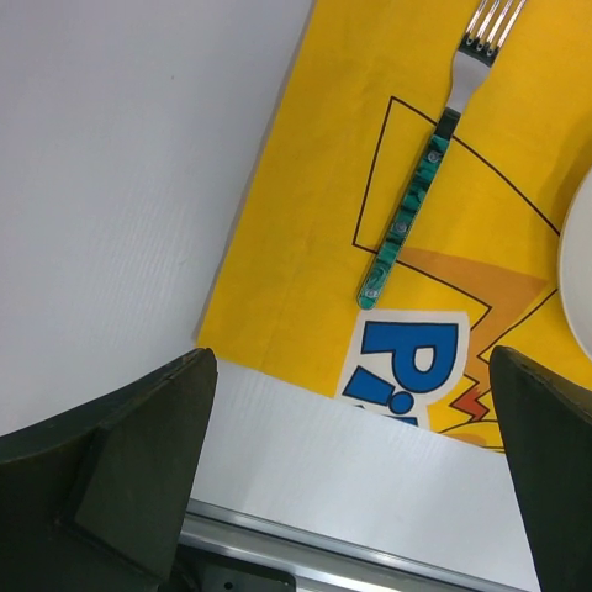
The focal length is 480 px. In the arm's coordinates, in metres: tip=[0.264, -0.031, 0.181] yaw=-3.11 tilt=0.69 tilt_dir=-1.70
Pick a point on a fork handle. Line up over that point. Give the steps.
Fork handle: pixel (435, 148)
Spot straight below the gripper: (321, 277)
Error right in the image: about 0.070 m
Error up in the image: about 0.079 m
Image right, in the arm's axes = (cos(yaw), sin(yaw)) = (cos(-3.11), sin(-3.11)) = (-1.000, -0.032)
Image up, in the arm's axes = (-sin(yaw), cos(yaw)) = (0.032, -1.000)
Move = error right * image right + error up * image up = 0.070 * (-1.000, -0.032) + 0.079 * (0.032, -1.000) = (-0.067, -0.081) m
Target = tip + move = (0.264, -0.031) + (-0.067, -0.081) = (0.197, -0.112) m
Length of the move = sqrt((-0.067)^2 + (-0.081)^2) = 0.105 m
Already lined up (within 0.02 m)? 0.105 >= 0.02, so no
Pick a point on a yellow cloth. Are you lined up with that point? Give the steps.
Yellow cloth: pixel (581, 68)
Spot straight below the gripper: (321, 277)
Error right in the image: about 0.161 m
Error up in the image: about 0.127 m
Image right, in the arm's axes = (cos(yaw), sin(yaw)) = (cos(-3.11), sin(-3.11)) = (-1.000, -0.032)
Image up, in the arm's axes = (-sin(yaw), cos(yaw)) = (0.032, -1.000)
Move = error right * image right + error up * image up = 0.161 * (-1.000, -0.032) + 0.127 * (0.032, -1.000) = (-0.157, -0.132) m
Target = tip + move = (0.264, -0.031) + (-0.157, -0.132) = (0.107, -0.163) m
Length of the move = sqrt((-0.157)^2 + (-0.132)^2) = 0.205 m
Lined up (within 0.02 m)? 0.205 >= 0.02, so no
